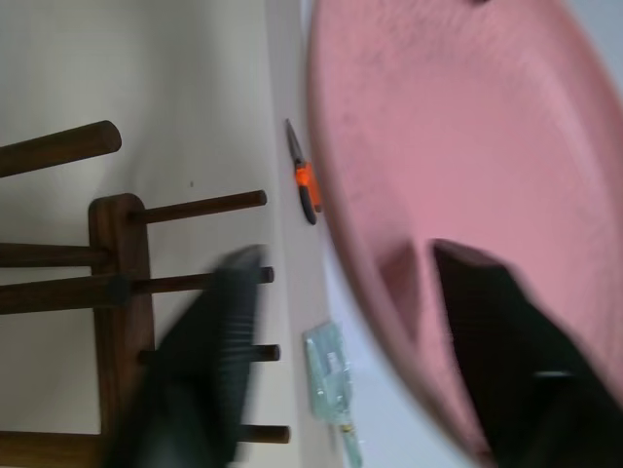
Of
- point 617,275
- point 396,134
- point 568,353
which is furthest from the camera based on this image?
point 617,275

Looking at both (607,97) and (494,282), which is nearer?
(494,282)

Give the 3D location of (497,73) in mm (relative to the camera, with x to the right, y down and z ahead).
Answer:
(90, -75, 179)

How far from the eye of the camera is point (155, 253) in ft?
0.71

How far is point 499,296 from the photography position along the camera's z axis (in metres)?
0.07

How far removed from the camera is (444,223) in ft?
0.42

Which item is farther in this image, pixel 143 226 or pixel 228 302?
pixel 143 226

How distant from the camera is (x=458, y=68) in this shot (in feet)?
0.54

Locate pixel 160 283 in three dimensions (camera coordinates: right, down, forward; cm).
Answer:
(-7.2, 2.4, 18.8)

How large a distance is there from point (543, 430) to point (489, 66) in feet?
0.53

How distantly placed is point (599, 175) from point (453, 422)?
18.5 centimetres

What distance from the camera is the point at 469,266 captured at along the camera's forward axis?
0.08 meters

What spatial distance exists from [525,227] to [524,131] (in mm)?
51

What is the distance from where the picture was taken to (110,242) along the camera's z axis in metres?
0.18

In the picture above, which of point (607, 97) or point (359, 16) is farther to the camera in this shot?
point (607, 97)

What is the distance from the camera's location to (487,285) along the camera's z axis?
78mm

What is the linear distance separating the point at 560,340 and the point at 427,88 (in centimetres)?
11.1

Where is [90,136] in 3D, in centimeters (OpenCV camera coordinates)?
(-6.1, -2.7, 10.8)

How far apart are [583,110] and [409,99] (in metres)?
0.13

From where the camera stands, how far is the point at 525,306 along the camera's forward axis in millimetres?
72

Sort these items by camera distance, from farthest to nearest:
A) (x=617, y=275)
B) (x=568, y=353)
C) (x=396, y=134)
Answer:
(x=617, y=275) → (x=396, y=134) → (x=568, y=353)

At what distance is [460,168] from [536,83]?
9.5cm

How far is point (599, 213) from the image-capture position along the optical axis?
0.19m
